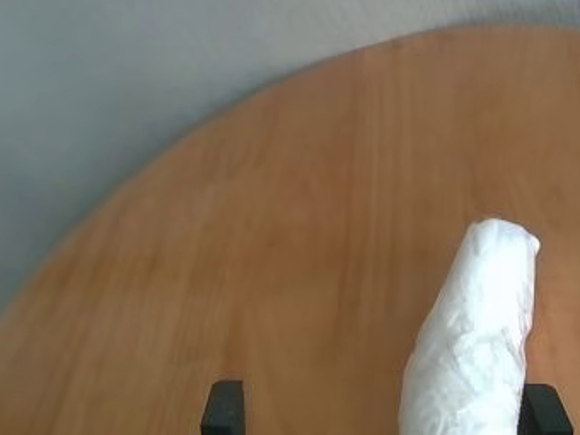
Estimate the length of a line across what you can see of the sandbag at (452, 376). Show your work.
Actual span ≈ 4.6 cm
Endpoints: (404, 374), (524, 379)
Span in the image = √((524 − 404)² + (379 − 374)²) = 120 px
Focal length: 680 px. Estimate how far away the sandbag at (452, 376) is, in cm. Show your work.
Distance = focal length × actual span ÷ span in the image = 680 × 4.6 ÷ 120 = 26.1 cm
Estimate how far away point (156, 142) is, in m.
0.738
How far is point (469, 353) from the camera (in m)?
0.255
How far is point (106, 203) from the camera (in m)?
0.606
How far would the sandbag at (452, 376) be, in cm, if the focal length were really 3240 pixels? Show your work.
Distance = focal length × actual span ÷ span in the image = 3240 × 4.6 ÷ 120 = 124.2 cm
